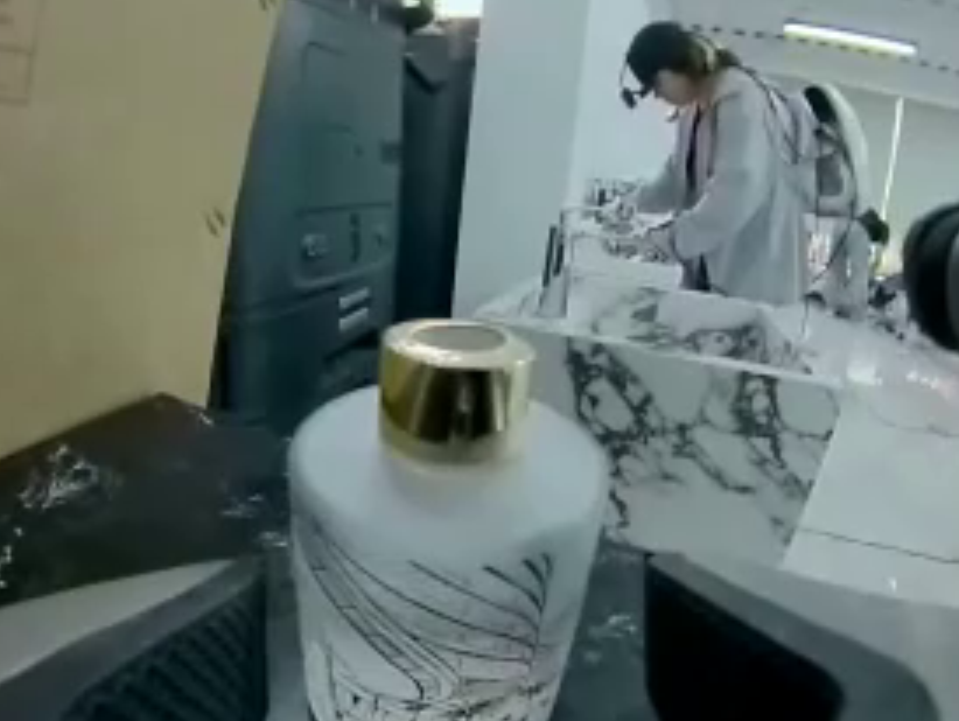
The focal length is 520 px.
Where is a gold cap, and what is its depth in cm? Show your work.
Position in the image: (453, 376)
Endpoints: (379, 390), (530, 390)
Span in pixels = 530 − 379 = 151 px
Real span ≈ 2.7 cm
Depth = focal length × real span / span in pixels = 520 × 2.7 / 151 = 9.3 cm
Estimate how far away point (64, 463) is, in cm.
19.6
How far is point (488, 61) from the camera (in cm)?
109.8
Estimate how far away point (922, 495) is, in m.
1.84
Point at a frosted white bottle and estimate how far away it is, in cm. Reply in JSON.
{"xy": [442, 495], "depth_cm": 8.7}
